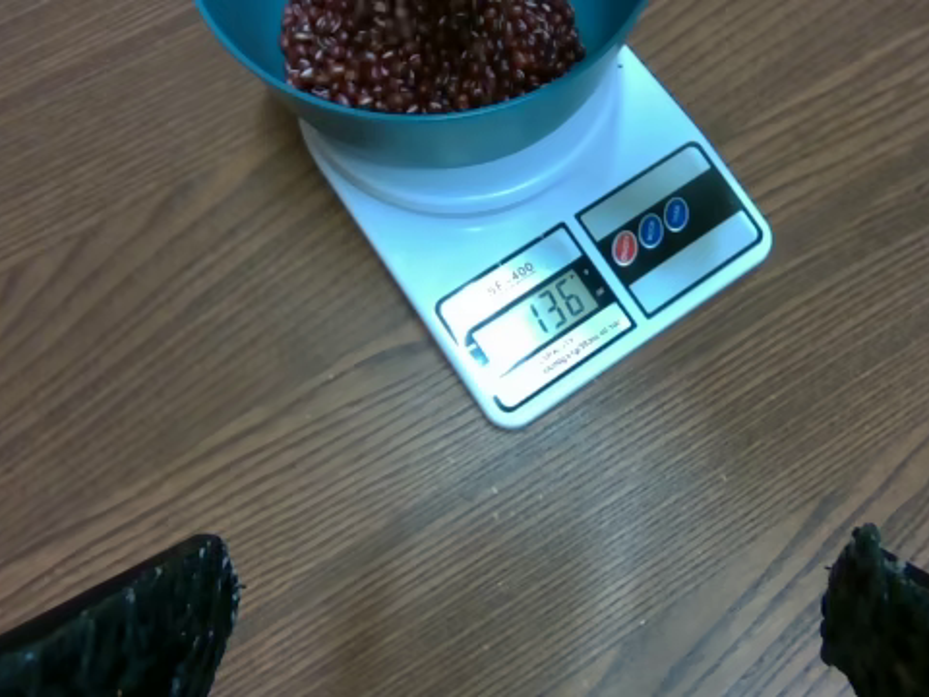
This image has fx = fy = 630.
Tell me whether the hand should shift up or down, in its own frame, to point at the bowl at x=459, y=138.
Up.
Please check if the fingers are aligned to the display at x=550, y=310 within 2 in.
Yes.
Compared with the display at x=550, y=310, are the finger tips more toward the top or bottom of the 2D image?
Bottom.
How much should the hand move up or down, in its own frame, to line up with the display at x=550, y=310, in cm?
3 cm down.
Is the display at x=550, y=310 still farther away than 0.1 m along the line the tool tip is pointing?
Yes.
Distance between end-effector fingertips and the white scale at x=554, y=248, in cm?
About 19 cm.
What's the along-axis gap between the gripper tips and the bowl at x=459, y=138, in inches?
About 6 in.
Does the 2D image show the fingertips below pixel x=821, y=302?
Yes.
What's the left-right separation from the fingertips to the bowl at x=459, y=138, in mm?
28 mm left.
